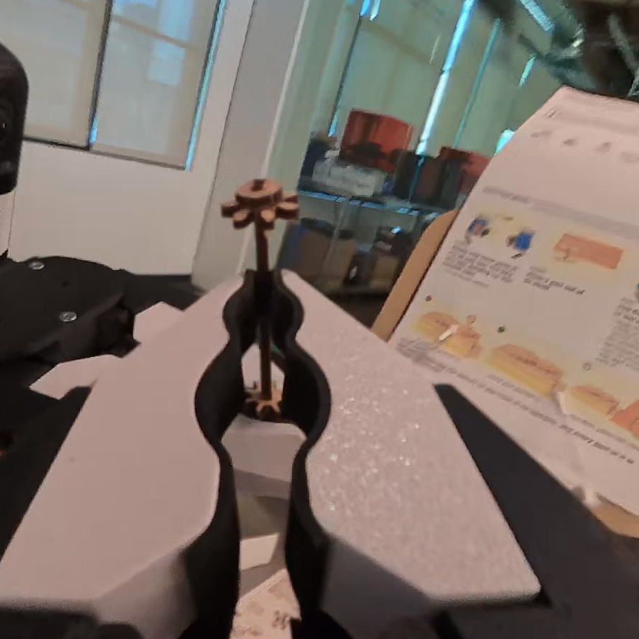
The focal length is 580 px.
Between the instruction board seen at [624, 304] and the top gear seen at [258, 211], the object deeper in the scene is the instruction board.
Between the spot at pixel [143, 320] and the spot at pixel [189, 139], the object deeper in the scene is the spot at pixel [189, 139].
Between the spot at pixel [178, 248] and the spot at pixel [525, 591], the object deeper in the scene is the spot at pixel [178, 248].
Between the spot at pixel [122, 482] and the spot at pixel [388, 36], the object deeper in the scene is the spot at pixel [388, 36].
